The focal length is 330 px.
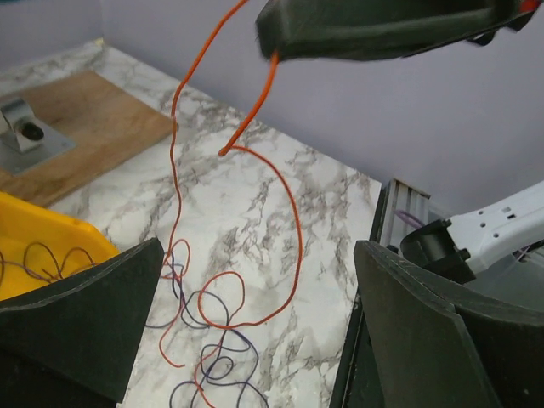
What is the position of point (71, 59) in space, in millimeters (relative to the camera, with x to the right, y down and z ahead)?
(-415, -303, 674)

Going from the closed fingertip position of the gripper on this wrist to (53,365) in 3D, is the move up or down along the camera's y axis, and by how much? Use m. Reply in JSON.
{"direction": "down", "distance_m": 0.017}

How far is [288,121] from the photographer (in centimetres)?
73.7

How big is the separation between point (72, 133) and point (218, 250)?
0.304 m

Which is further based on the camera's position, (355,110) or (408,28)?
(355,110)

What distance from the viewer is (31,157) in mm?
466

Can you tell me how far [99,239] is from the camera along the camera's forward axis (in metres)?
0.348

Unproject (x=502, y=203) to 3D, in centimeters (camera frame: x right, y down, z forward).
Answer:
(27.0, -0.5, 38.9)

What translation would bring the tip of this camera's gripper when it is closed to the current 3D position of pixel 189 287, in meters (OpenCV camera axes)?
(-0.102, 0.084, 0.279)

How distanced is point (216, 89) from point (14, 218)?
0.509 meters

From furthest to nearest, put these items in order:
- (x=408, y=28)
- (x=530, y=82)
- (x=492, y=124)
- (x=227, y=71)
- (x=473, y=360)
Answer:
(x=227, y=71) → (x=492, y=124) → (x=530, y=82) → (x=408, y=28) → (x=473, y=360)

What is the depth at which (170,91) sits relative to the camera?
706 millimetres

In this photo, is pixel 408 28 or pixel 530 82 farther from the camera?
pixel 530 82

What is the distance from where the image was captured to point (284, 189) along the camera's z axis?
1.999ft

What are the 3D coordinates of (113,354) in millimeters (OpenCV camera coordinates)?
(-50, 45, 102)

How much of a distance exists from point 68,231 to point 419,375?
36.0 cm

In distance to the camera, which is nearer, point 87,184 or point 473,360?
point 473,360

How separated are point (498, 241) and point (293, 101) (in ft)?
1.555

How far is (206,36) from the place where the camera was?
687 mm

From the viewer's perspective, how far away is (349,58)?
0.127 meters

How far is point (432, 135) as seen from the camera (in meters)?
0.641

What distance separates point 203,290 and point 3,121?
1.095ft

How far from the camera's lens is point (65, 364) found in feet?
0.259

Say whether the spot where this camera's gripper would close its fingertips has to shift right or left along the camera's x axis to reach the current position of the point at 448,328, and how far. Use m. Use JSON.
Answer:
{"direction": "right", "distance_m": 0.045}

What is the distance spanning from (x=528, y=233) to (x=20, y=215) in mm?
543

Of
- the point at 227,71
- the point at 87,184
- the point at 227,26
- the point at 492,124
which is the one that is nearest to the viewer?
the point at 87,184

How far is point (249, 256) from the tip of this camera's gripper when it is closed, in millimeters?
345
